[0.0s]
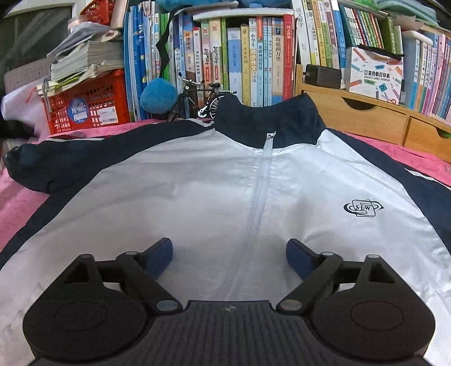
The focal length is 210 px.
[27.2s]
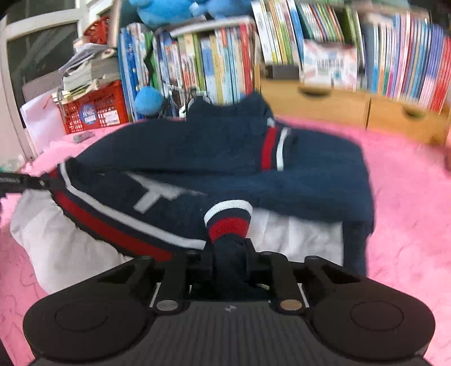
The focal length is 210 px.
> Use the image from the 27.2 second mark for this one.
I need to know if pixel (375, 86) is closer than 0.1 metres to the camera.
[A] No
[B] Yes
A
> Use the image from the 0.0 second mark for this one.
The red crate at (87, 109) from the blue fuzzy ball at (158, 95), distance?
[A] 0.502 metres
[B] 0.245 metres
B
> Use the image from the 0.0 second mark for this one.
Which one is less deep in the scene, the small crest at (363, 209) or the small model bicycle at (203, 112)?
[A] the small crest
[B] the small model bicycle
A
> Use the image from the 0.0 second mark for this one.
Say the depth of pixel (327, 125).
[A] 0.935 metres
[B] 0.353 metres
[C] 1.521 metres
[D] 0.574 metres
B
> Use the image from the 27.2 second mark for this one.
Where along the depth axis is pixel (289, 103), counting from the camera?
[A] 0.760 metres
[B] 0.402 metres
B
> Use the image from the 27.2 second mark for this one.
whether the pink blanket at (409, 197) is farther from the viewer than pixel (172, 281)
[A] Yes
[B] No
A
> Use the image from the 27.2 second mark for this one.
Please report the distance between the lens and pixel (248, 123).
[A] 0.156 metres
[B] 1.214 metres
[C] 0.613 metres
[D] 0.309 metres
D
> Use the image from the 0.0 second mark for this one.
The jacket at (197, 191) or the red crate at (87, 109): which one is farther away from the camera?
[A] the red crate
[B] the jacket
A
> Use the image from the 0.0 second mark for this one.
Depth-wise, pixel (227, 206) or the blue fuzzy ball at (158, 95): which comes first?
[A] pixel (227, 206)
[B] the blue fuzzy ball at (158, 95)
A
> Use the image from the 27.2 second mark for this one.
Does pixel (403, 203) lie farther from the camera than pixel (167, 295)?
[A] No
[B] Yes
B
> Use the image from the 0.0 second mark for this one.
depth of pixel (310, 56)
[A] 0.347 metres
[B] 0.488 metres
A
